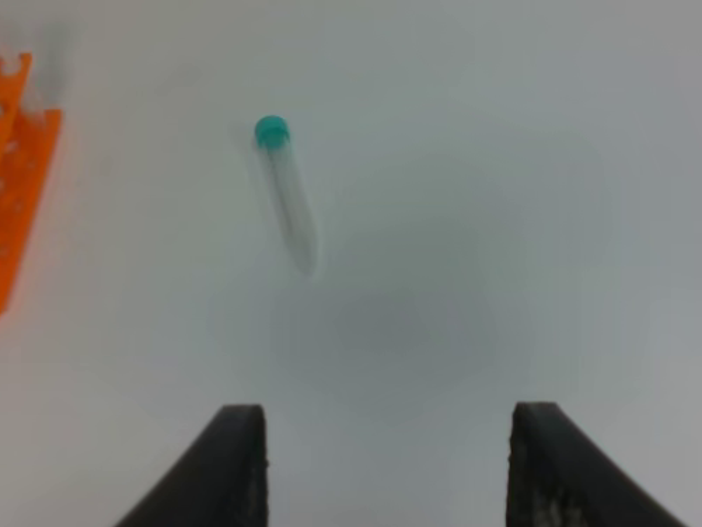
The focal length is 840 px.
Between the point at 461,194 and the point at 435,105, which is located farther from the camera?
the point at 435,105

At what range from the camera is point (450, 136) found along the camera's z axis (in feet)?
1.684

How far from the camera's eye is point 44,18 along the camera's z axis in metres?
0.655

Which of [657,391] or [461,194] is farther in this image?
[461,194]

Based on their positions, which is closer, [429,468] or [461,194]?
[429,468]

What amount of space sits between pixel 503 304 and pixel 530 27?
23.2 centimetres

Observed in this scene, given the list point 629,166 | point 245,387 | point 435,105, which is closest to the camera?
point 245,387

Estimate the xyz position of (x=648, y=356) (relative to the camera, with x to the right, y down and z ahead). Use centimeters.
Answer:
(14.0, 4.4, 40.0)

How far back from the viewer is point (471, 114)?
0.523 meters

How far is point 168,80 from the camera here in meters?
0.587

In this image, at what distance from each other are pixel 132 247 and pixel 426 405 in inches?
7.95

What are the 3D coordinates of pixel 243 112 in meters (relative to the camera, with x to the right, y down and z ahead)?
(-0.071, -0.099, 0.555)

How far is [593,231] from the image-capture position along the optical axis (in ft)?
1.483

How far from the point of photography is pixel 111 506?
39.2 cm

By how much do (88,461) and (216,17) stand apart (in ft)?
1.160

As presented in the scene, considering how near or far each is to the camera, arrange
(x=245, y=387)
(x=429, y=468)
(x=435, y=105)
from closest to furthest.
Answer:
(x=429, y=468) < (x=245, y=387) < (x=435, y=105)

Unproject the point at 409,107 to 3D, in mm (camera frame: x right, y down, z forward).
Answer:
(37, -100, 536)

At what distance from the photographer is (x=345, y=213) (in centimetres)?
48.5

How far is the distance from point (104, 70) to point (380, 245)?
0.879ft

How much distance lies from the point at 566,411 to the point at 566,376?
18 mm

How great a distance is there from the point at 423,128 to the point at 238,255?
0.466 feet

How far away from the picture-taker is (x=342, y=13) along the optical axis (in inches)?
23.98

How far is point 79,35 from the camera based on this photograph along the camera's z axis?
2.084ft
